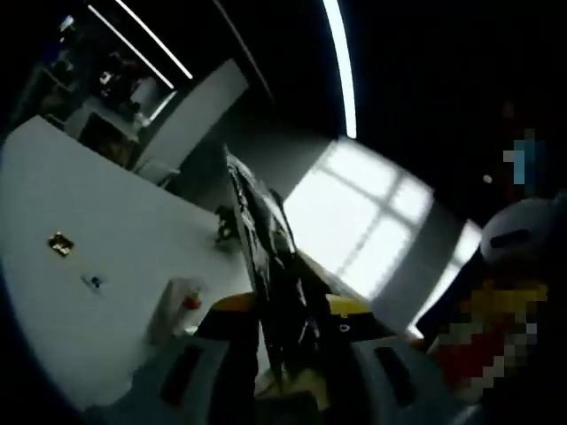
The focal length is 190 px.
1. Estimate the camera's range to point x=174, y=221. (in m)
0.83 m, roughly.
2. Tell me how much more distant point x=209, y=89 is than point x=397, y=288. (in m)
Approximately 0.34 m.
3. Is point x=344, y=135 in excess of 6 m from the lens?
No.
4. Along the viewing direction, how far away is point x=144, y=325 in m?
Estimated at 0.25 m.
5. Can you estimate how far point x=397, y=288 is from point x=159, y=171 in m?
The distance is about 2.73 m.
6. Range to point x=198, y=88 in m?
2.12 m.
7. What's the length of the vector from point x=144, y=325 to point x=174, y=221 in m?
roughly 0.67 m
